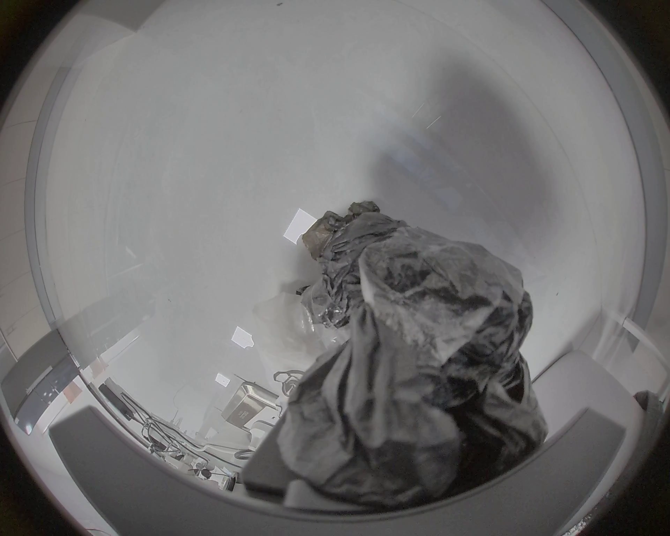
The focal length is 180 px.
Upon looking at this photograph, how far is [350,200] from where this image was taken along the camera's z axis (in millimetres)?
88

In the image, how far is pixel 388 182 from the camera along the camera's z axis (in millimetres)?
174
